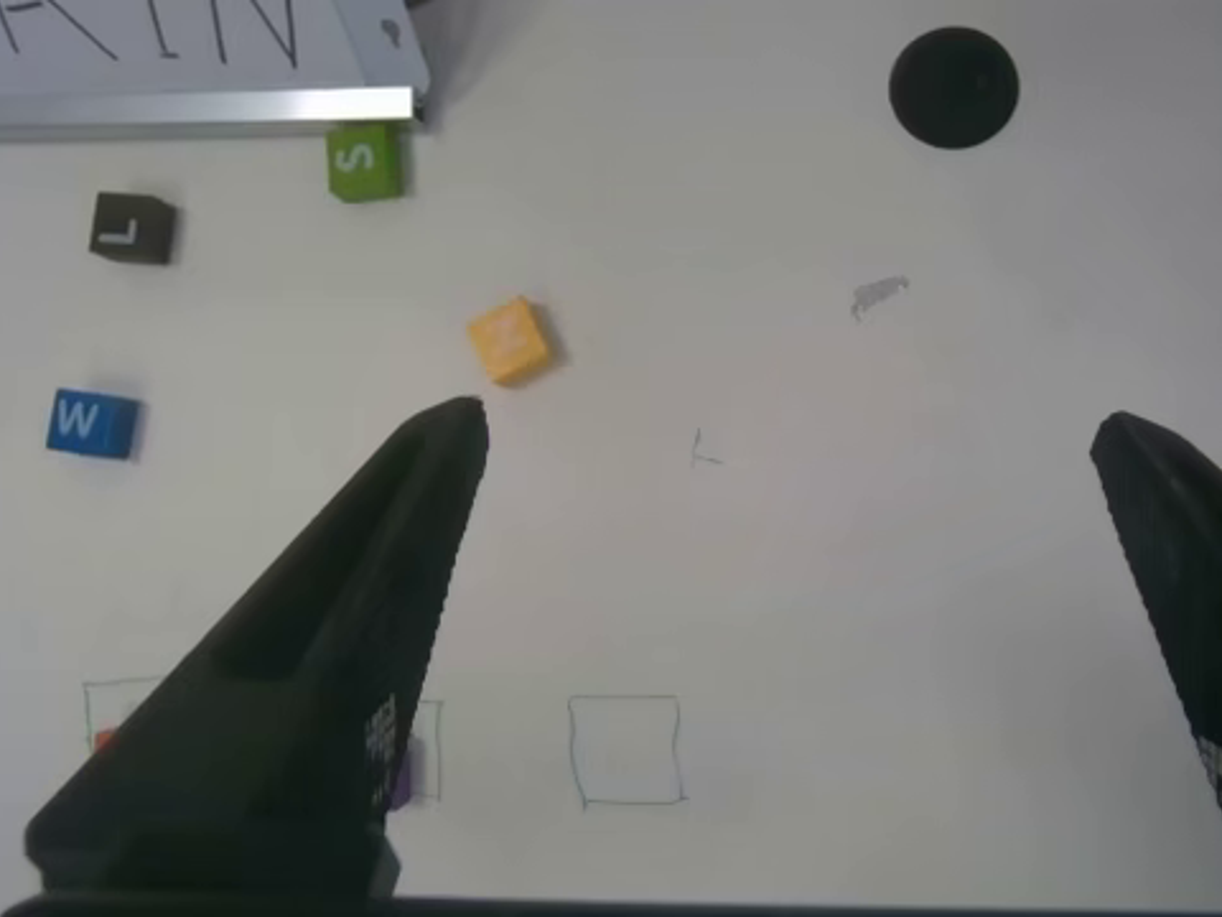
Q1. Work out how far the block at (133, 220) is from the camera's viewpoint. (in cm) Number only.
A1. 38.5

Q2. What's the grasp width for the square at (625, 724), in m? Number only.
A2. 0.047

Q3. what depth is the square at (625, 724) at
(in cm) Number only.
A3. 36.9

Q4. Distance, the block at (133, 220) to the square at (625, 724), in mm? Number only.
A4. 329

